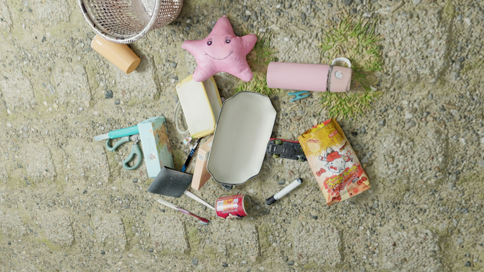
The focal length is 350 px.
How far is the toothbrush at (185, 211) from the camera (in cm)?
112.3
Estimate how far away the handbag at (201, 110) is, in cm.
97.0
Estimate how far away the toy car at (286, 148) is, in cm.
92.4
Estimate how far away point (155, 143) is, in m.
1.02
